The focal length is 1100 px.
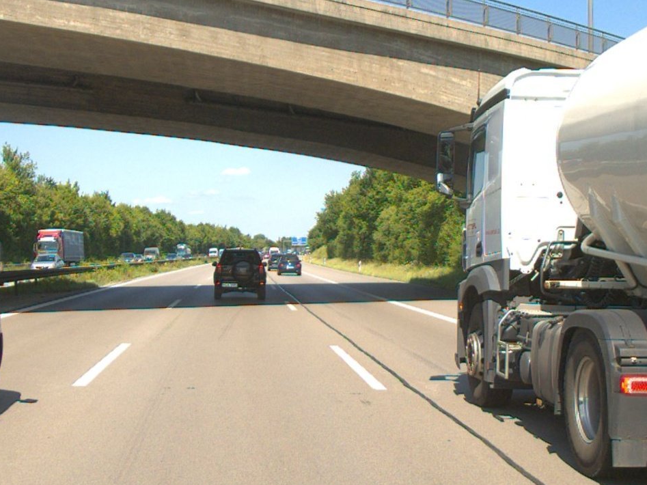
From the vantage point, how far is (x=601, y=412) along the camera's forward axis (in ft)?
26.3

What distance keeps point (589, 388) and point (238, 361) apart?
313 inches

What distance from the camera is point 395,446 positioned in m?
8.97

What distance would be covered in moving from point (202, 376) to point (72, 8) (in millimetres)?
13662

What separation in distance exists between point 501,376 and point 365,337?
991cm

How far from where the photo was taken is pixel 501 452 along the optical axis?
28.8 feet

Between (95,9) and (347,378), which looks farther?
(95,9)

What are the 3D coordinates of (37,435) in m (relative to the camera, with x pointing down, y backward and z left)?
(1.53, -9.03, 2.38)

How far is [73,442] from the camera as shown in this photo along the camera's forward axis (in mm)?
8803

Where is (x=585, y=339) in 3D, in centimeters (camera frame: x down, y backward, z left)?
(70, -848, -198)

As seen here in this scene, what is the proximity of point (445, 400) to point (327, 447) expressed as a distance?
3222mm

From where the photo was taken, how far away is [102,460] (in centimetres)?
807

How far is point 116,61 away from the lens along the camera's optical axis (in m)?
28.9

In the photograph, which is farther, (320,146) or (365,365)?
(320,146)

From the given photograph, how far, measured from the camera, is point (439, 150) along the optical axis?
52282 mm

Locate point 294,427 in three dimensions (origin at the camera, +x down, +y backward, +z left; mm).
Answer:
(1559, -9748, 254)

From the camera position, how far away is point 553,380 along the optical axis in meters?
9.50

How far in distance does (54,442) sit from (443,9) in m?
28.3

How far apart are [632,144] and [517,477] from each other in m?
2.38

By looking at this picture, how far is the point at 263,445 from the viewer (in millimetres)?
8831

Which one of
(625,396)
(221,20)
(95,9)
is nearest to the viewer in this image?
(625,396)

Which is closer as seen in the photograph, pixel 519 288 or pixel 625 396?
pixel 625 396

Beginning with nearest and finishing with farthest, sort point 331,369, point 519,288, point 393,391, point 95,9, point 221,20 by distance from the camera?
point 519,288
point 393,391
point 331,369
point 95,9
point 221,20
